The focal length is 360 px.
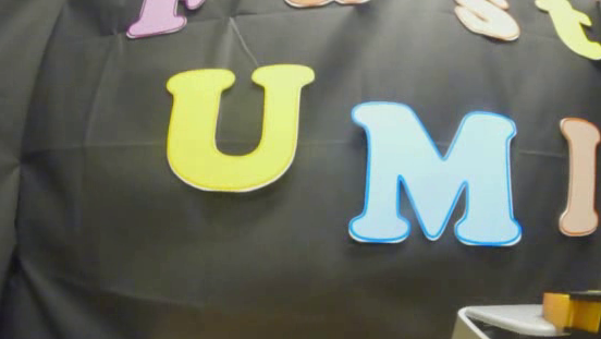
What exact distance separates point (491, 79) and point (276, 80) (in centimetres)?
56.5

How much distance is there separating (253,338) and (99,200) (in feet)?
1.78

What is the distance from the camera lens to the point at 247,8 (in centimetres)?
86.7

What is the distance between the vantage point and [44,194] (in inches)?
30.53

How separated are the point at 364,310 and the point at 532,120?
714mm

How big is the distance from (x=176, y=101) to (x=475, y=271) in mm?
843

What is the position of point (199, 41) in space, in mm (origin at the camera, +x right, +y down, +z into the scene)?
(-256, -397, 853)

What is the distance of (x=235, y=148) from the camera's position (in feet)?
2.57

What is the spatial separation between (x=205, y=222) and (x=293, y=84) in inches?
16.39

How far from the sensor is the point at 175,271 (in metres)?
0.73

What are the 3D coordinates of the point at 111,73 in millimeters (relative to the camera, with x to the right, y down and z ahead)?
(-513, -329, 848)

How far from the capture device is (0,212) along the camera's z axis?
73.6cm

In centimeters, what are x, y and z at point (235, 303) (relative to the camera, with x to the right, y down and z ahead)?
(-14.4, 33.8, 71.6)

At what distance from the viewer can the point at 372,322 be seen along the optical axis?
2.303 ft

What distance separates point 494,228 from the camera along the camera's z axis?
28.65 inches

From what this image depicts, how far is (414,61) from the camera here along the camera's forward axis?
816 millimetres

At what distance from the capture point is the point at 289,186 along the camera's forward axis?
2.496 feet

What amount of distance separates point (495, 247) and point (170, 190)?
78.6 cm
